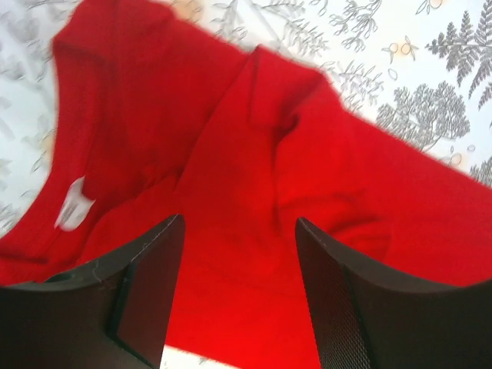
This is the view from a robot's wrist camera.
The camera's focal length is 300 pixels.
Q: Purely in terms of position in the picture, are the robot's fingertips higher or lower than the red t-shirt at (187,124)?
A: lower
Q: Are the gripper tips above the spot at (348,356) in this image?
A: yes
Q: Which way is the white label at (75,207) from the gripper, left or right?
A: left
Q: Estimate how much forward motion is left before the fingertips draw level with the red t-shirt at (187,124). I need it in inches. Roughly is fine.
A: 3
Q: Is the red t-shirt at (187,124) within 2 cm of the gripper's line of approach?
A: no
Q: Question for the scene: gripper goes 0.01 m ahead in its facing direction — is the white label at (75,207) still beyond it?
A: yes
